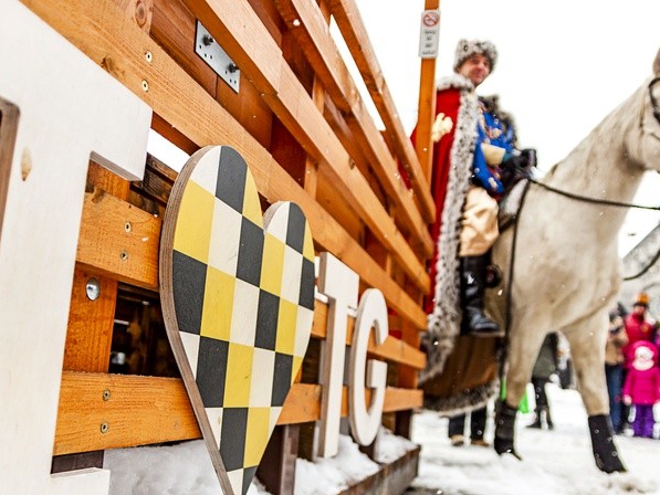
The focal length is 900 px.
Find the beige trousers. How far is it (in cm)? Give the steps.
Location: (478, 222)
Endpoints: (474, 255), (482, 188)
Size in the image = √((482 - 474)² + (255 - 188)²) = 67 px
Physical size ≈ 35.4 cm
Distance from the camera = focal length × physical size / size in the image = 900 × 35.4 / 67 = 475.5 cm
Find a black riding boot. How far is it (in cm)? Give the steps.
Location: (475, 297)
Endpoints: (470, 256), (480, 335)
Size in the image = √((480 - 470)² + (335 - 256)²) = 80 px
Physical size ≈ 40.9 cm
Distance from the camera = focal length × physical size / size in the image = 900 × 40.9 / 80 = 460.1 cm
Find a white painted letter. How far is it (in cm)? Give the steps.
Location: (334, 347)
Endpoints: (327, 455), (338, 259)
Size in the image = √((338 - 327)² + (455 - 259)²) = 196 px
Physical size ≈ 63.3 cm
Distance from the camera = focal length × physical size / size in the image = 900 × 63.3 / 196 = 290.7 cm
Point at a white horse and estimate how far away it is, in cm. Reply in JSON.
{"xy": [589, 235], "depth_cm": 445.7}
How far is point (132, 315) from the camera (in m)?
3.450
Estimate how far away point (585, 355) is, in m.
4.731
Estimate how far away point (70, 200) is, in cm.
196.5
